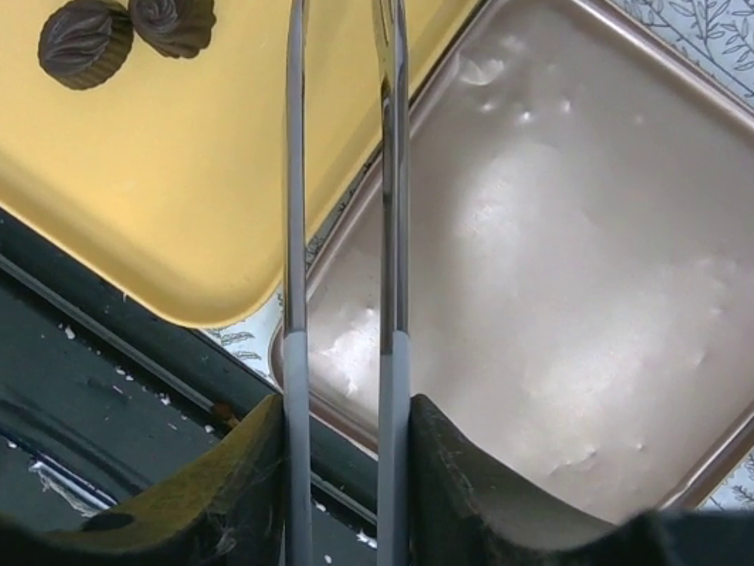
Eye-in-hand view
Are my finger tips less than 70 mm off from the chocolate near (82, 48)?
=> no
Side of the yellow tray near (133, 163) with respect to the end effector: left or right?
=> left
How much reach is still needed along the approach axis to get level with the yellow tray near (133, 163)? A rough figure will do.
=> about 122 mm
